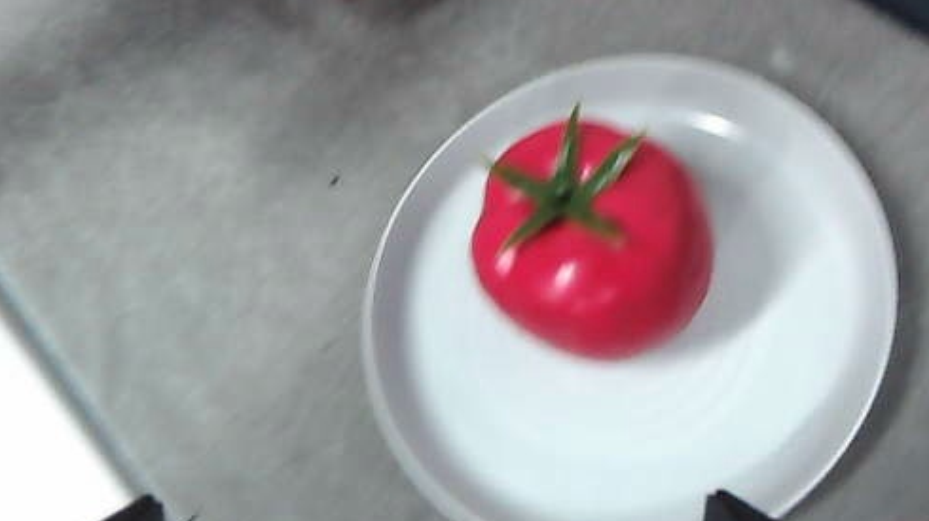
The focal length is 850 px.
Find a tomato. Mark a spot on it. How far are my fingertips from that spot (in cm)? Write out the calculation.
Where the fingertips would meet: at (441, 520), depth ≈ 12.3 cm
Tomato: at (594, 247), depth ≈ 26.0 cm
Forward = object depth − fingertip depth = 26.0 − 12.3 = 13.7 cm
Right of the fingertips ≈ 4.8 cm
Down from the fingertips ≈ -5.0 cm
Total distance = √(forward² + right² + down²) = √(13.7² + 4.8² + (-5.0)²) = 15.4 cm
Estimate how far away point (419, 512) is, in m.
0.325
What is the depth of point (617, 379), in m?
0.309
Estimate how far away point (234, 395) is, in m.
0.369
